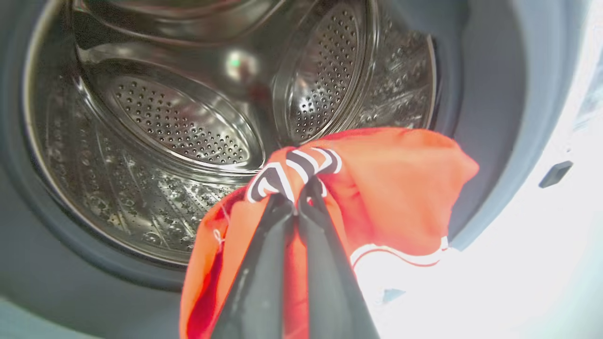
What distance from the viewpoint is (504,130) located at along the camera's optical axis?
0.15 metres

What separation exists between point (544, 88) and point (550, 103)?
0.01 m

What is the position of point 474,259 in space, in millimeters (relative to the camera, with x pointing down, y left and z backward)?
(99, -180, -231)

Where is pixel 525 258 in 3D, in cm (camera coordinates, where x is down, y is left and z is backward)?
(9.4, -22.3, -21.7)

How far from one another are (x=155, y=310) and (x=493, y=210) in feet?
0.92

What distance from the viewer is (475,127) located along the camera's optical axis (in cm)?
17.3

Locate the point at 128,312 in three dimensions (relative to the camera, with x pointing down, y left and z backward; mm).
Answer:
(109, 126, -163)

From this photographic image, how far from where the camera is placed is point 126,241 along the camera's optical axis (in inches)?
7.70

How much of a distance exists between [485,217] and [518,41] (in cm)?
14.0

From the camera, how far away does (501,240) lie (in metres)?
0.21

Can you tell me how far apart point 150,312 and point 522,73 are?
0.29 metres

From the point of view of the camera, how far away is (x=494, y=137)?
0.520 feet

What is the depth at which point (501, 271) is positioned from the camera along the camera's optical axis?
0.23 m

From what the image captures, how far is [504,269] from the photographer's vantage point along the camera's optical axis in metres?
0.23

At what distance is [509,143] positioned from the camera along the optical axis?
0.484 ft

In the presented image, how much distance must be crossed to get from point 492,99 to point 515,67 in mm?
32

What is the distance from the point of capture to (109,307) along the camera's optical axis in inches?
6.02
